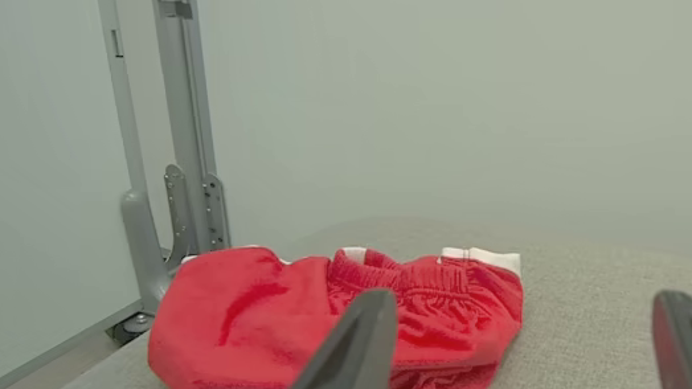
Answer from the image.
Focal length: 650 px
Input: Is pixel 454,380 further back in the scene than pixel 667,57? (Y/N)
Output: N.
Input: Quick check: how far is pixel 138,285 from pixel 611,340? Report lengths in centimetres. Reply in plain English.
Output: The distance from pixel 138,285 to pixel 611,340 is 86.6 cm.
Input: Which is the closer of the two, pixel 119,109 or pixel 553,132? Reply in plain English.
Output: In this photo, of pixel 119,109 and pixel 553,132, the one closer to the camera is pixel 553,132.
